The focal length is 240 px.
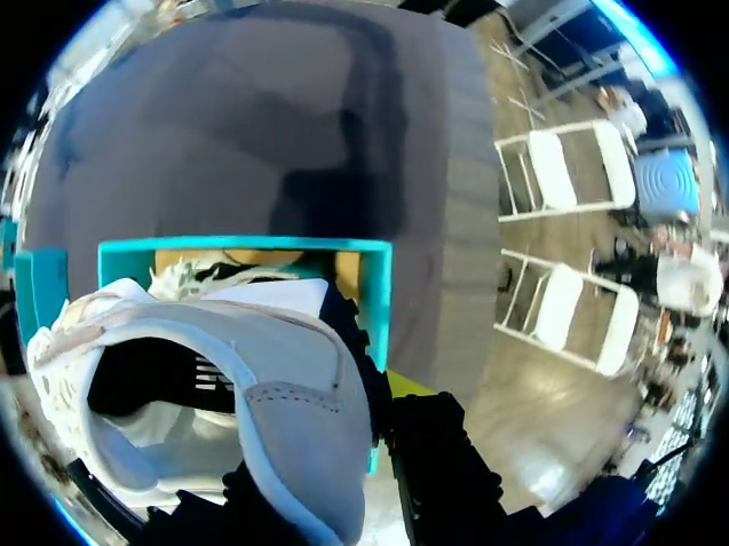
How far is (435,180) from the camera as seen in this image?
36.7 centimetres

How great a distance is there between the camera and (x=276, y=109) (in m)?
0.32

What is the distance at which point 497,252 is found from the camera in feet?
1.30

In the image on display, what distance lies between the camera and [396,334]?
375 millimetres

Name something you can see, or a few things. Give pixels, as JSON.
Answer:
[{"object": "shoe", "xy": [263, 398]}]

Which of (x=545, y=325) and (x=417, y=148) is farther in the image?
(x=545, y=325)

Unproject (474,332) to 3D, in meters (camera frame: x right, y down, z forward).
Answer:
(0.201, 0.108, 0.401)

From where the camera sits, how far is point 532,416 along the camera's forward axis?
148.7 cm

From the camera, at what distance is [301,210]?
1.109 ft

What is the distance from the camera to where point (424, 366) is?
389 mm

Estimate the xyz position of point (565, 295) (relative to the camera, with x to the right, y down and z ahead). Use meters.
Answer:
(0.972, 0.103, 0.865)

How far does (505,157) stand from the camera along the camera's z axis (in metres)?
1.23

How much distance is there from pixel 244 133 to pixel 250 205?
0.13m

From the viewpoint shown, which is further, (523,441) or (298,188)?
(523,441)

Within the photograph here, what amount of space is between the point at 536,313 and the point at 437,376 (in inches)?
54.09

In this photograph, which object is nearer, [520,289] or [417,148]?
[417,148]

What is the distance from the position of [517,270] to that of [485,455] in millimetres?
1580

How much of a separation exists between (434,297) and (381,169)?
0.718ft
